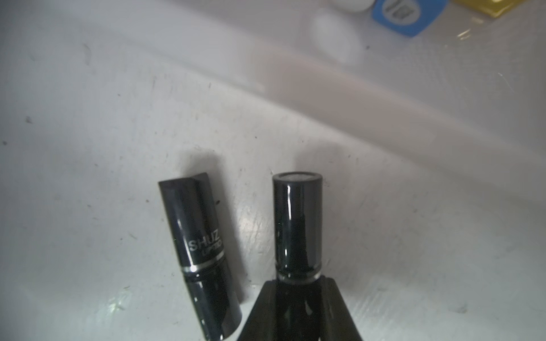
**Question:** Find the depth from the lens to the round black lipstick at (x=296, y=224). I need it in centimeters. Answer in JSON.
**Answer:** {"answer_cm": 7.3}

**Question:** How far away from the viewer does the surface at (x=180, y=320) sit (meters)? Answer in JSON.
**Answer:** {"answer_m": 0.113}

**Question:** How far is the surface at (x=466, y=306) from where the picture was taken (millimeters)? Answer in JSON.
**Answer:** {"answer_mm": 101}

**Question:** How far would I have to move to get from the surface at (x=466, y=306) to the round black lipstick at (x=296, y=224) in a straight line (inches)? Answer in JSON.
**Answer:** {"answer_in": 4.2}

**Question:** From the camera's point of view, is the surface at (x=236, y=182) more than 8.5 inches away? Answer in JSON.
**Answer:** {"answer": false}

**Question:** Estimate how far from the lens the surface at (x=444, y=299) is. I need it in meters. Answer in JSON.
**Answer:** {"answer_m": 0.101}

